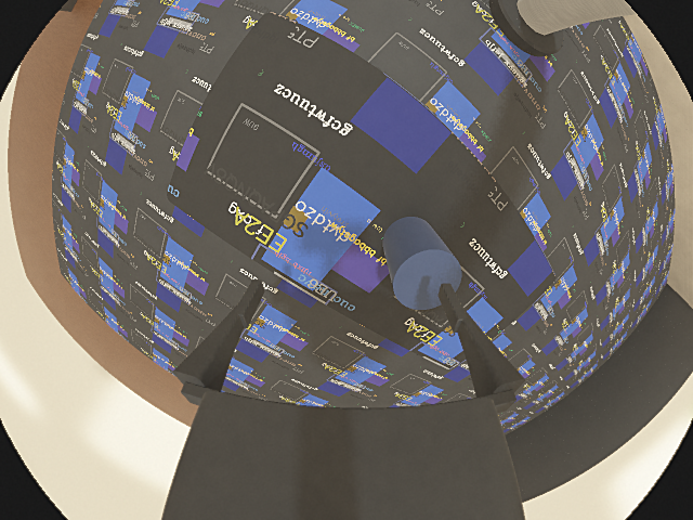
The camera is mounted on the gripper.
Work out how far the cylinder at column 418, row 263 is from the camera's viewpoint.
16.2 cm
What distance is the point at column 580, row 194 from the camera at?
19.0 cm
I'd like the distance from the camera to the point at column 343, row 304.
27.2 cm
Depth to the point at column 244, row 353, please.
33.1 cm
